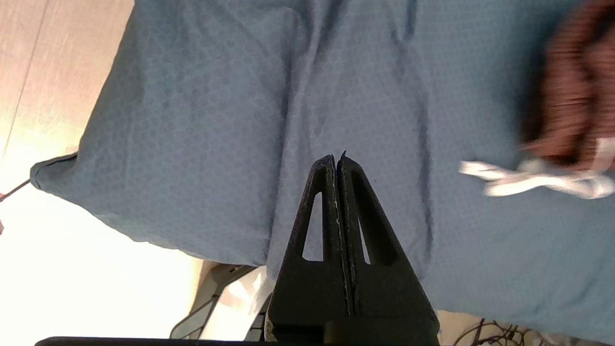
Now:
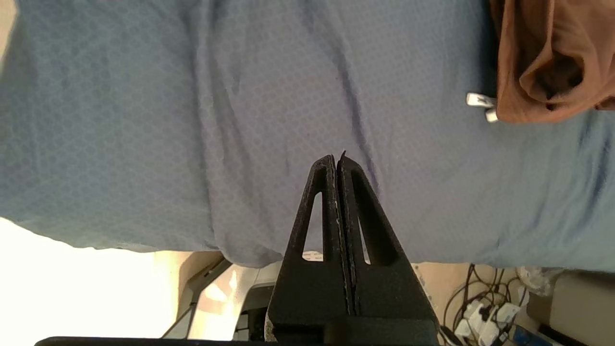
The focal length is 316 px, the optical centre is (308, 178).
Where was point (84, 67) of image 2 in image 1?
[186, 92]
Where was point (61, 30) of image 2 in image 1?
[173, 55]
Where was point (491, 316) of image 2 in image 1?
out of view
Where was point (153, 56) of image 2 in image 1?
[249, 90]
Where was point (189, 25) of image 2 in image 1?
[288, 64]
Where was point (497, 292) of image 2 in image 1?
[510, 339]
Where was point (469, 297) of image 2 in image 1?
[480, 338]
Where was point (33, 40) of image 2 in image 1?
[148, 61]
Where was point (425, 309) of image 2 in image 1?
on the gripper
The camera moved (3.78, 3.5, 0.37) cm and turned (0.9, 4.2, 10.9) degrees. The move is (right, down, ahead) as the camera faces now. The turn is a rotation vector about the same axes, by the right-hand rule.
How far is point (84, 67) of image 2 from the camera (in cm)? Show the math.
Match in image 1: (186, 92)
Lens distortion: small
Corrected for the turn = (186, 92) rotated by (-0.9, -4.2, -10.9) degrees = (145, 122)
Parallax in x = 145 − 84 = 61 px
Pixels from centre = 145 − 308 = -163 px
Depth = (focal length × move right − pixels from centre × move ahead) / parallax = (316 × 3.78 − (-163) × 0.37) / 61 = (1194.48 − (-60.31)) / 61 = 1254.79 / 61 = 20.6 cm
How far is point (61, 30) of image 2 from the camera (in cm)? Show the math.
Match in image 1: (173, 55)
Lens distortion: small
Corrected for the turn = (173, 55) rotated by (-0.9, -4.2, -10.9) degrees = (124, 87)
Parallax in x = 124 − 61 = 63 px
Pixels from centre = 124 − 308 = -184 px
Depth = (focal length × move right − pixels from centre × move ahead) / parallax = (316 × 3.78 − (-184) × 0.37) / 63 = (1194.48 − (-68.08)) / 63 = 1262.56 / 63 = 20.0 cm
